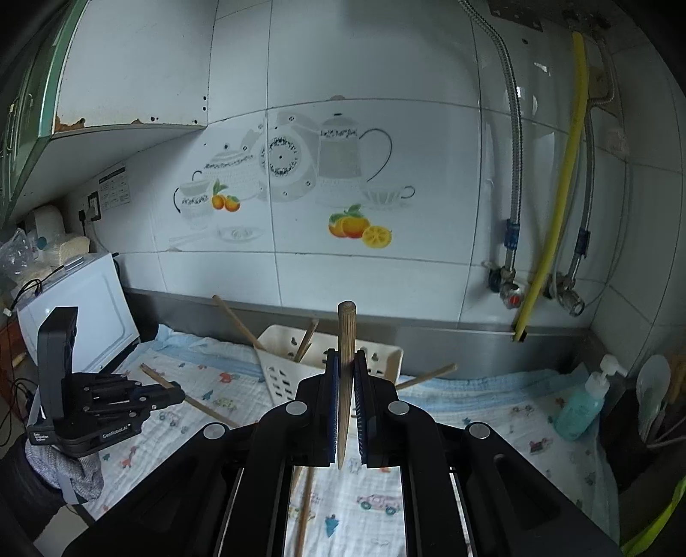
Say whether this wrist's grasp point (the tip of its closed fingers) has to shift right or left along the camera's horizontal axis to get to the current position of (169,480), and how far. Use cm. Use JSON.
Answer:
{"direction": "left", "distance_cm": 4.7}

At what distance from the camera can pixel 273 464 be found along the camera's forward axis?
5.5cm

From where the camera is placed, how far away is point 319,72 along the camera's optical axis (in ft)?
0.979

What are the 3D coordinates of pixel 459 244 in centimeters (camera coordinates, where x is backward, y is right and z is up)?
(-37.9, 18.3, 7.3)

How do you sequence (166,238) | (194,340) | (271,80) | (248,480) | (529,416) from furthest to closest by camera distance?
(194,340) → (166,238) → (529,416) → (271,80) → (248,480)

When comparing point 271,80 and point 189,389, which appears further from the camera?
point 189,389

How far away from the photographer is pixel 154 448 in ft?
0.969

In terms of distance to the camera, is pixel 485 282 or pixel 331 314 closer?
pixel 485 282

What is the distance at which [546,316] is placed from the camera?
0.390 metres

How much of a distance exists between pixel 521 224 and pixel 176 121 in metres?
0.569

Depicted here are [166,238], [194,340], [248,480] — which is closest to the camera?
[248,480]

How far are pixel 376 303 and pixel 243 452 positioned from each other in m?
0.402

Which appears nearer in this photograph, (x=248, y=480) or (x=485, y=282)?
(x=248, y=480)

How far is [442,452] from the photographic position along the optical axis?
58 mm

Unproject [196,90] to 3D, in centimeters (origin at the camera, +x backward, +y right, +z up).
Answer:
(-30.1, -25.2, 34.8)

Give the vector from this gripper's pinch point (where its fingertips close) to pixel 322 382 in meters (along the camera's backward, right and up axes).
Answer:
(0.035, -0.009, 0.003)

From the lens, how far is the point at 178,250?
1.619 feet

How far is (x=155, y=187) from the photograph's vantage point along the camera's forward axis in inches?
17.13

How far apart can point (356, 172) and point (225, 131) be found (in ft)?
0.809

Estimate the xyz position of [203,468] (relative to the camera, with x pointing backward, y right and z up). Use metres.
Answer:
(-0.051, -0.037, -0.047)

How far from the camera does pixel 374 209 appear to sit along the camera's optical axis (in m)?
0.384

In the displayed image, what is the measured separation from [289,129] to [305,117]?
3.2cm

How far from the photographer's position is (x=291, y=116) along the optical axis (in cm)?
33.9

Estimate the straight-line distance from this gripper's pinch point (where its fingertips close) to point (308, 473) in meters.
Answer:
0.281

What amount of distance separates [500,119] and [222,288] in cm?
59.5

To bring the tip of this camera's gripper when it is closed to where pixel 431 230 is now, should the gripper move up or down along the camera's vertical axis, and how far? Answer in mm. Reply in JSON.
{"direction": "up", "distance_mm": 130}

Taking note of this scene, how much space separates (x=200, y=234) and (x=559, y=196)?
2.047 ft
